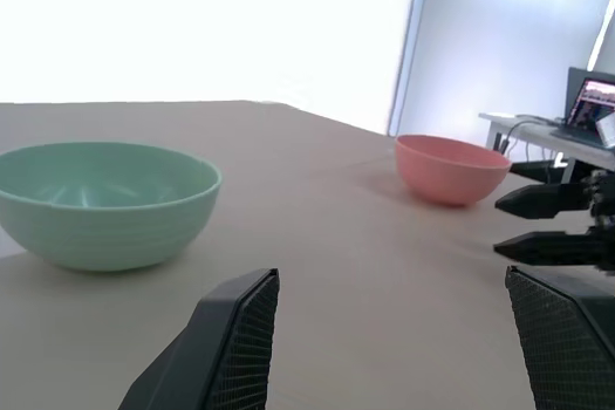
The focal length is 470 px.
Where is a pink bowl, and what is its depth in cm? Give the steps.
Position in the image: (451, 169)
Endpoints: (396, 161), (499, 183)
Size in pixels = √((499 - 396)² + (183 - 161)²) = 105 px
Actual size ≈ 11.2 cm
Distance from the camera = focal length × actual size / size in pixels = 470 × 11.2 / 105 = 50.1 cm
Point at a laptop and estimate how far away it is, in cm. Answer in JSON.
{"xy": [605, 96], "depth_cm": 131.1}
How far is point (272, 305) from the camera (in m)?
0.10
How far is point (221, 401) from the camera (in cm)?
6.6
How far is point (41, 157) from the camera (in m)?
0.30
